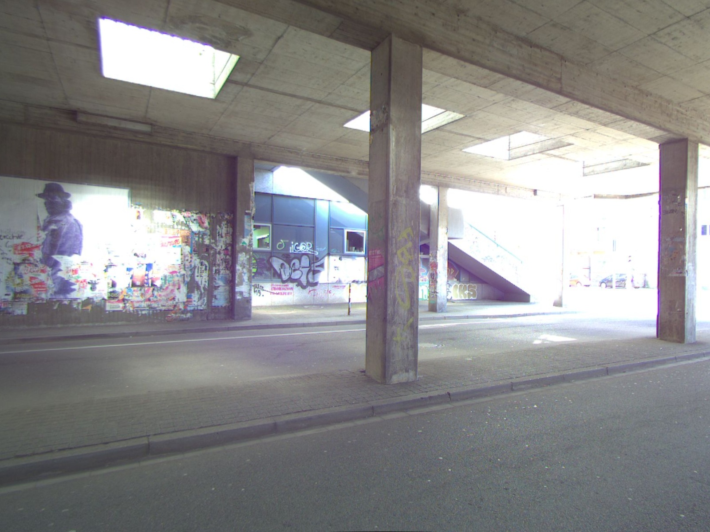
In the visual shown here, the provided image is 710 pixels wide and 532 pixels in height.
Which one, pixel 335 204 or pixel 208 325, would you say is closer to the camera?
pixel 208 325

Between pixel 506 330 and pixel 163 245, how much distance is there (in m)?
9.06

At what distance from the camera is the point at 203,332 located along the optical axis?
1045 centimetres

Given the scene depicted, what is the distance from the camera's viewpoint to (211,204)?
12.4 m

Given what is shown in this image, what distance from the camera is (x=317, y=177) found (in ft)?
51.7

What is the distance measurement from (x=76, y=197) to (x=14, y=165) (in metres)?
1.29

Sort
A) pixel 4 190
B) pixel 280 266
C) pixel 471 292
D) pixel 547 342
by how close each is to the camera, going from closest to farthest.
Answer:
pixel 547 342 → pixel 4 190 → pixel 280 266 → pixel 471 292

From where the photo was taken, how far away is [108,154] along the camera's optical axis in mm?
11260

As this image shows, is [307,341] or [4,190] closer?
[307,341]

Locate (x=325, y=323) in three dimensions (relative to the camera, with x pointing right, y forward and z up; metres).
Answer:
(-0.80, 12.04, -1.52)

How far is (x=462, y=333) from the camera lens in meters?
9.98

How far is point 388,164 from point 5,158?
975cm

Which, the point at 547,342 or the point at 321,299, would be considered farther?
the point at 321,299

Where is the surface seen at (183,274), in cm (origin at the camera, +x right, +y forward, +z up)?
(-457, 1207, -22)

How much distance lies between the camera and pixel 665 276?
8696 mm

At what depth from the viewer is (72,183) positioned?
10.9 metres

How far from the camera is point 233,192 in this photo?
12475mm

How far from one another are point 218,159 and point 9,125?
4451 millimetres

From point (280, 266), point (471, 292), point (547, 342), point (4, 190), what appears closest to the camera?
point (547, 342)

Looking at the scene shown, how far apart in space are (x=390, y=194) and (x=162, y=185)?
861 centimetres

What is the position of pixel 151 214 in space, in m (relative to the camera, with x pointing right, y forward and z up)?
(-5.24, 11.70, 1.28)

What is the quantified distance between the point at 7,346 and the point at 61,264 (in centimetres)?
286

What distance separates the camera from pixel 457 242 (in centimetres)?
1847
